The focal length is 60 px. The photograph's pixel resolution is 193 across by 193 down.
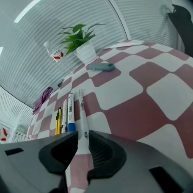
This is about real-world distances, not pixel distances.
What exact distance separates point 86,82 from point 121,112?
152 millimetres

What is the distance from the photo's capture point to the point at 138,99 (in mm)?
106

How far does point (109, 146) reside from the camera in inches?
2.33

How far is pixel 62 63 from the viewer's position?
0.291 metres

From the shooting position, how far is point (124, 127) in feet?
0.298

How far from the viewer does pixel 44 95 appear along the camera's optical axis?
33.1 centimetres

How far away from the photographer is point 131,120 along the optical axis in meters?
0.092

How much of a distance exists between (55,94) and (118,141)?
0.339 meters

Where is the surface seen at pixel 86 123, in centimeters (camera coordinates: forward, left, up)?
(12.0, 1.8, -5.4)

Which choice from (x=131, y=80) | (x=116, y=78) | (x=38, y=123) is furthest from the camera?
(x=38, y=123)

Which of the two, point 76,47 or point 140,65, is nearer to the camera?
point 140,65

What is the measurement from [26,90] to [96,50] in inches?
26.54

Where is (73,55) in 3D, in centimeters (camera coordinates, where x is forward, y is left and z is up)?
(34.6, 13.5, 26.3)

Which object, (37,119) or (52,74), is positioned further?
(52,74)

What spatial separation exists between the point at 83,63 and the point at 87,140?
1.285 feet

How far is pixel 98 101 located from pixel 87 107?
0.029 meters

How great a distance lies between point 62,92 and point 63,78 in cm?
16.6

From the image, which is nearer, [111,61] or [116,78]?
[116,78]

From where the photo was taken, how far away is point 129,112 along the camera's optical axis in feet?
0.334

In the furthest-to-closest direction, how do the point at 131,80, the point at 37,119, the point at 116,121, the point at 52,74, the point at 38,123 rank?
the point at 52,74, the point at 37,119, the point at 38,123, the point at 131,80, the point at 116,121

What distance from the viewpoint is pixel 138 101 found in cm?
10.5

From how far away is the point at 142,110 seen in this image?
94 mm

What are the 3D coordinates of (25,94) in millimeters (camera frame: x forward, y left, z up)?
(378, 654, 31)
